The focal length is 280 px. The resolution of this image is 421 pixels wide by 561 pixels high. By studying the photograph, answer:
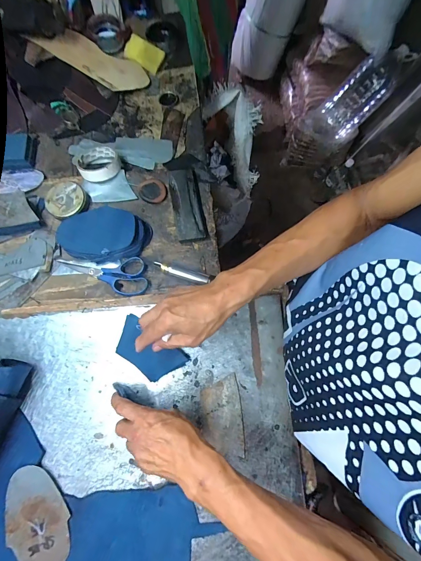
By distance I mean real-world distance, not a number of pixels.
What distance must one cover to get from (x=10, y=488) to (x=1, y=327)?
0.795 feet

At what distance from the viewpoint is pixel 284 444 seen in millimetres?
427

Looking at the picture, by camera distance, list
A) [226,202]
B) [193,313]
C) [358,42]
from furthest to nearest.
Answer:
[358,42], [226,202], [193,313]

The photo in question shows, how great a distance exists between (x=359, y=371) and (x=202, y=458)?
19.9cm

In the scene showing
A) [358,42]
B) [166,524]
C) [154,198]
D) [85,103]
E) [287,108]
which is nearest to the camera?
[166,524]

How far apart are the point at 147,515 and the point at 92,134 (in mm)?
714

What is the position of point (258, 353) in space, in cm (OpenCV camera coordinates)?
(7.7, 11.8, 45.3)

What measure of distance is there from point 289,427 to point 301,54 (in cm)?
176.9

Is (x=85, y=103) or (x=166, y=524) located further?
(x=85, y=103)

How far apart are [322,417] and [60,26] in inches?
35.06

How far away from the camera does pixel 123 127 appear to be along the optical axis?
63.2 cm

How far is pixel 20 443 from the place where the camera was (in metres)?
0.436

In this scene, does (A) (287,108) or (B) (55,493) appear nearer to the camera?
(B) (55,493)

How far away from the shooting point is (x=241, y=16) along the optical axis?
152.3cm

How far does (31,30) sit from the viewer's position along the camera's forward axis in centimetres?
58.0

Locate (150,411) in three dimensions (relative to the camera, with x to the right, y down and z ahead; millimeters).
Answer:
(-77, 169, 365)

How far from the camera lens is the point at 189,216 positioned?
53.9 cm

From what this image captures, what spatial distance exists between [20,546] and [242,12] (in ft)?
7.150

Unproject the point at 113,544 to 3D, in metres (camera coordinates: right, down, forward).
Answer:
(-0.137, 0.372, 0.398)

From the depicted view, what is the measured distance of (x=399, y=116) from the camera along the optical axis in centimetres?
128.6

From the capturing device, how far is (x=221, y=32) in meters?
0.795

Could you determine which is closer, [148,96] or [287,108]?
[148,96]

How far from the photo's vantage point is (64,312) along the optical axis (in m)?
0.485
